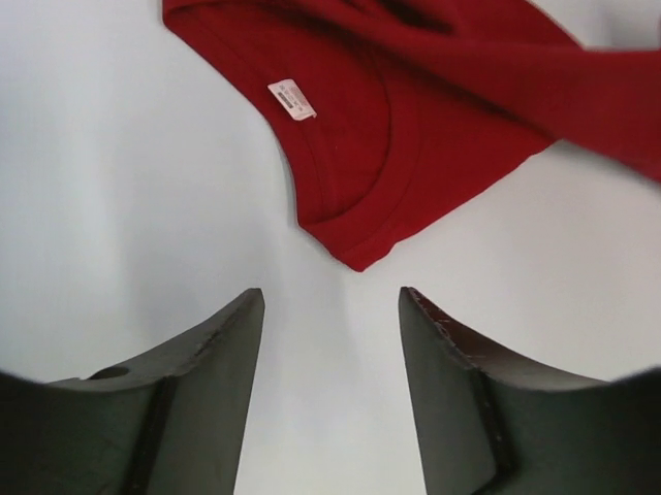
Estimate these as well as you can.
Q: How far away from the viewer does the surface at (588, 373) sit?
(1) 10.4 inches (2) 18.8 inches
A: 1
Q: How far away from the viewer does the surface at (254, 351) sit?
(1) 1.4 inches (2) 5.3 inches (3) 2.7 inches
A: 2
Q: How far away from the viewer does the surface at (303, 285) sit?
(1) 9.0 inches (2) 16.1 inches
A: 1
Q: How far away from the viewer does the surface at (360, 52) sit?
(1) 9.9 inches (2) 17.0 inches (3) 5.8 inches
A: 1
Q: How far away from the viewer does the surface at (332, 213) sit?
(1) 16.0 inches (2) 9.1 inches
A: 2
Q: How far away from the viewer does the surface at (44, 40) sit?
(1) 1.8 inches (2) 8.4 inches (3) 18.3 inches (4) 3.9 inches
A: 2
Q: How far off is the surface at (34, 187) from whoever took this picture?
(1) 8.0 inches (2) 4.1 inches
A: 1
